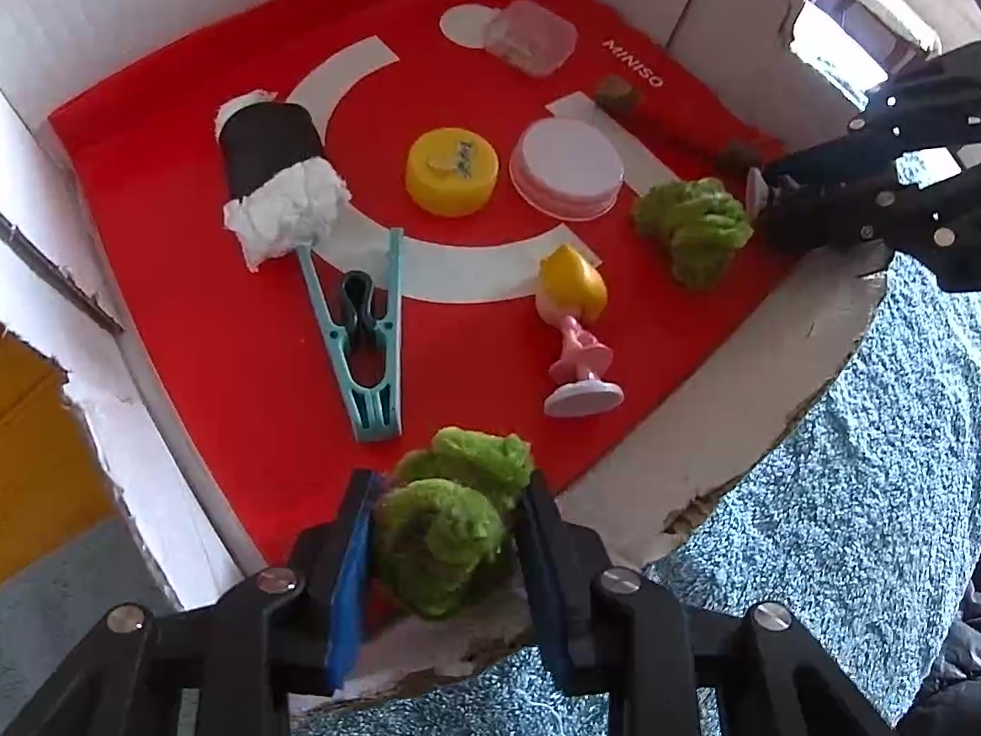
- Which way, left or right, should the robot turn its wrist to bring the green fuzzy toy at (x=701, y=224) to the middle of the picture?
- right
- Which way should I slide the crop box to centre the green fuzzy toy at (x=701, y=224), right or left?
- right
